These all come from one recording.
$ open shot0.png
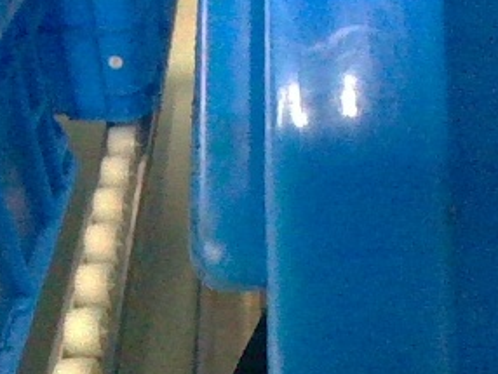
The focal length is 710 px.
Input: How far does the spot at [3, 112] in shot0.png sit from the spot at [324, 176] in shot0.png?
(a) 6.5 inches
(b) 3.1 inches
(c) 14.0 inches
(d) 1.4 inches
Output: (c) 14.0 inches
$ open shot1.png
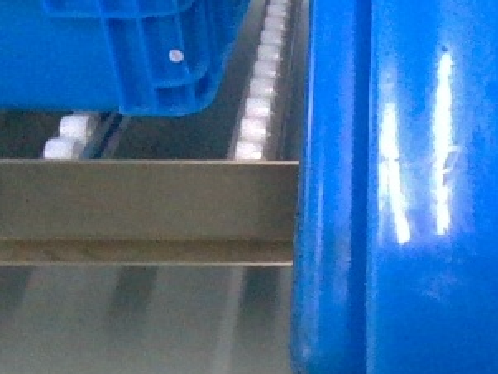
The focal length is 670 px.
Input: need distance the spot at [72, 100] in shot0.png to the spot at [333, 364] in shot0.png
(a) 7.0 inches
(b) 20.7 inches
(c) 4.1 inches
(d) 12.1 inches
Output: (b) 20.7 inches
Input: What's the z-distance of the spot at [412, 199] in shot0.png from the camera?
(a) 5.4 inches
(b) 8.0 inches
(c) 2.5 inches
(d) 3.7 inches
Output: (c) 2.5 inches
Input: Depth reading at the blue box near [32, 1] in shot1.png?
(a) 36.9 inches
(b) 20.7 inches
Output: (b) 20.7 inches
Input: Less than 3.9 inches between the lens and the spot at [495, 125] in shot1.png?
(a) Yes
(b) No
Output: (a) Yes
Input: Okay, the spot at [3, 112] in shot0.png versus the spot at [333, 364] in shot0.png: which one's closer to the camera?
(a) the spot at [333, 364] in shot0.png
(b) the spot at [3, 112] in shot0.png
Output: (a) the spot at [333, 364] in shot0.png
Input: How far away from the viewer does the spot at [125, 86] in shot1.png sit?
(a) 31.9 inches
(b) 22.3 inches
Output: (b) 22.3 inches
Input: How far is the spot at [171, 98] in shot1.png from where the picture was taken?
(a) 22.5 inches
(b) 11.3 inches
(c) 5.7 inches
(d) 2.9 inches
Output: (a) 22.5 inches
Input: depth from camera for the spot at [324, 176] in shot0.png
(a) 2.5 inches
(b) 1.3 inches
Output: (a) 2.5 inches
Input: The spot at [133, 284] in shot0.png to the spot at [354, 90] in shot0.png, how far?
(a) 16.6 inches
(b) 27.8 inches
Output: (a) 16.6 inches
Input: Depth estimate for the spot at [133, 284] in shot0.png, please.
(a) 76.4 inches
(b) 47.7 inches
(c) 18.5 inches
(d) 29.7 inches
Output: (c) 18.5 inches
